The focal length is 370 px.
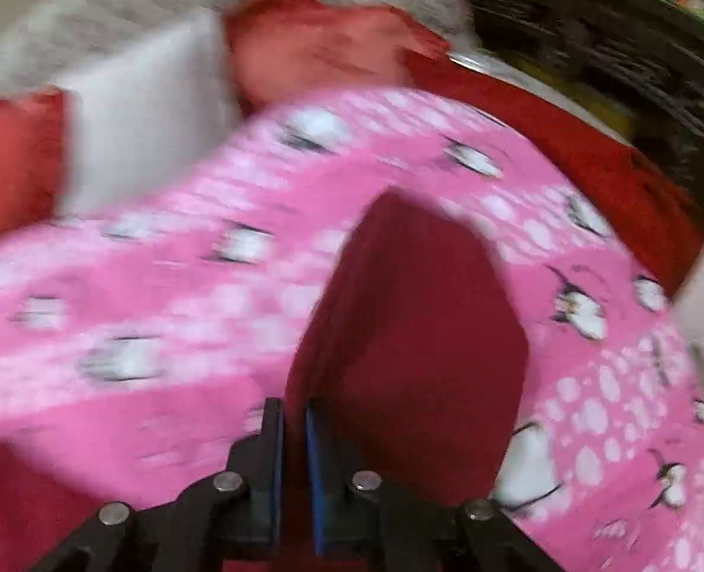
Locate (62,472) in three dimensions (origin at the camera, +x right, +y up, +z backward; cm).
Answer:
(-16.1, -10.6, -13.8)

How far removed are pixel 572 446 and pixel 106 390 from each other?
0.874ft

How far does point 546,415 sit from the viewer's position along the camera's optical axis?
15.9 cm

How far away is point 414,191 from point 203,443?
7.96 inches

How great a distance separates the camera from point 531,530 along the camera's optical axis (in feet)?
0.438

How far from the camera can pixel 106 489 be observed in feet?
0.454

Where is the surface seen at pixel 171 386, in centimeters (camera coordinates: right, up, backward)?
(-10.3, -5.7, -18.5)

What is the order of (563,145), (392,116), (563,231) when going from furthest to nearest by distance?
(563,145) > (392,116) > (563,231)

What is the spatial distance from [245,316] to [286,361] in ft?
0.133

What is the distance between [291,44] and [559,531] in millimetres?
688

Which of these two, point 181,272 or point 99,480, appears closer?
point 99,480

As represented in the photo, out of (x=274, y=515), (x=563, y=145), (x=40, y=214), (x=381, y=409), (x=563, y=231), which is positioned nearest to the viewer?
(x=274, y=515)

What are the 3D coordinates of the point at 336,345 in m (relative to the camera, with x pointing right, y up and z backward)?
(-0.006, -0.022, -0.137)

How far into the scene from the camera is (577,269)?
213mm

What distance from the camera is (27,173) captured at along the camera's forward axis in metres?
0.398

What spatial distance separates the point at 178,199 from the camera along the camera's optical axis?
0.294m

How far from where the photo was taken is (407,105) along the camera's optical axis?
0.288 metres

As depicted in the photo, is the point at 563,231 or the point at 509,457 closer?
the point at 509,457

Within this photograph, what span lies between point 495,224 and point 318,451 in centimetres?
19.4

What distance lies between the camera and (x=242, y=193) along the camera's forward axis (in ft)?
0.892

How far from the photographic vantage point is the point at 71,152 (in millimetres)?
429

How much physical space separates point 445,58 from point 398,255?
541mm

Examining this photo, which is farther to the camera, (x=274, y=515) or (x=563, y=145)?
(x=563, y=145)
